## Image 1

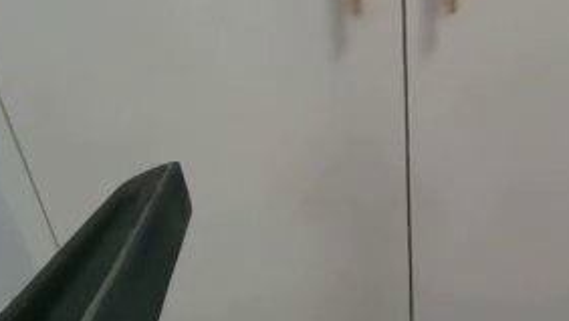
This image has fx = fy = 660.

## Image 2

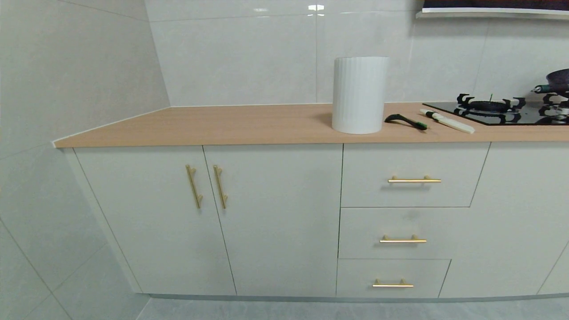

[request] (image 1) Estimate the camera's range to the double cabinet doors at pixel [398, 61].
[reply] 0.597 m
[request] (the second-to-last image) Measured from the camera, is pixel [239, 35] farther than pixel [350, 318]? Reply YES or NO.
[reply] NO
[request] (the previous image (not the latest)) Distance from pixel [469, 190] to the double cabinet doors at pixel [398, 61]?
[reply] 0.156 m
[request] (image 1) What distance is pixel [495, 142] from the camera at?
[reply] 0.622 m
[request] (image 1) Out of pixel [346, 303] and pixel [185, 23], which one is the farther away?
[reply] pixel [346, 303]
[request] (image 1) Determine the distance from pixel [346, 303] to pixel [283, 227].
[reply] 0.127 m
